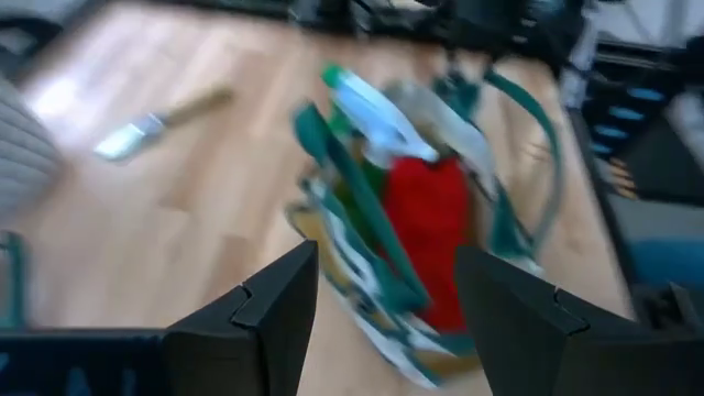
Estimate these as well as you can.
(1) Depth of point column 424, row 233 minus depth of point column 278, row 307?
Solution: 7.6in
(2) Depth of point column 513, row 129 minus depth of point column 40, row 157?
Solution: 5.1in
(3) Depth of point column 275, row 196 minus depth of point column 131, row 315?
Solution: 3.6in
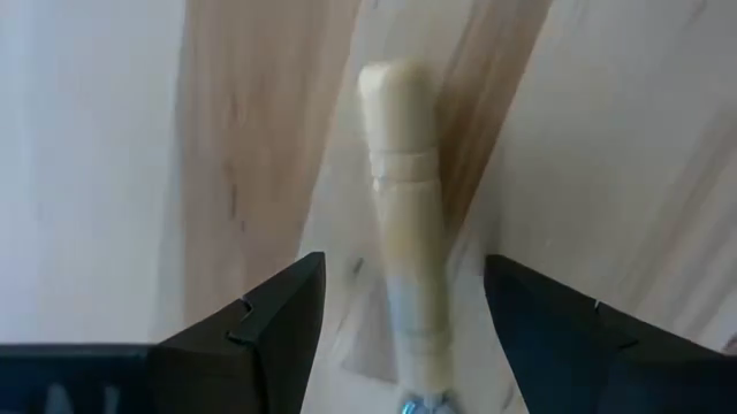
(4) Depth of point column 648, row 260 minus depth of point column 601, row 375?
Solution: 1.7in
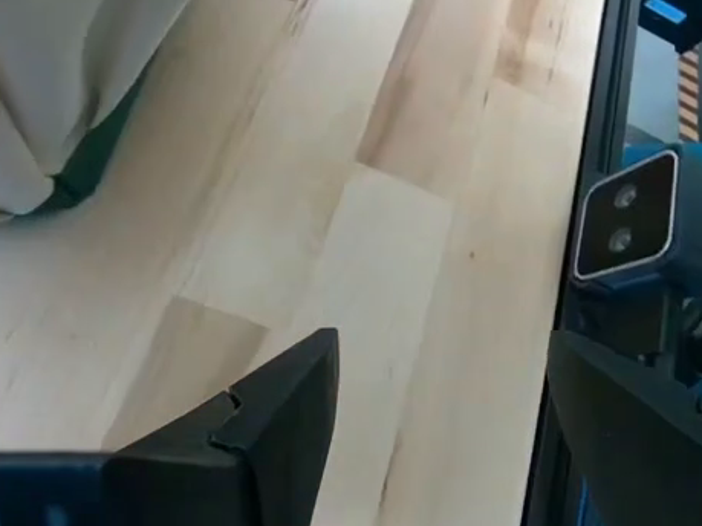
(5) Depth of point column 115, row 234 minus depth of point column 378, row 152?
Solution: -1.3in
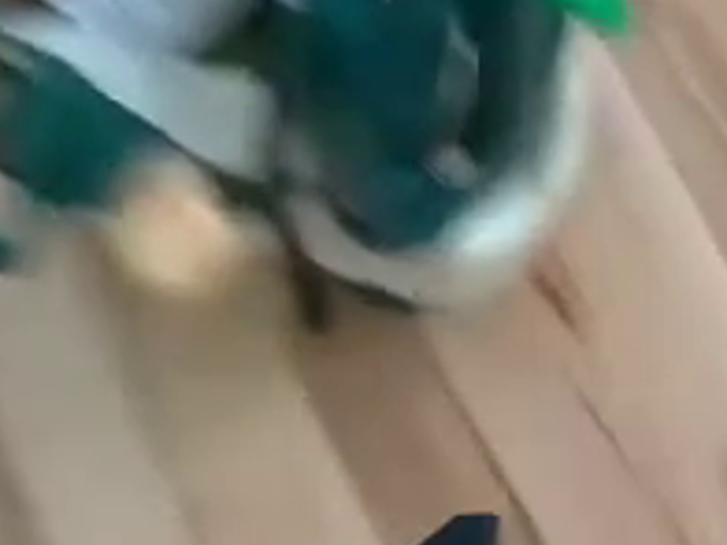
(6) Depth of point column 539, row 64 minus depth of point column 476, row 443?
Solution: -4.3in
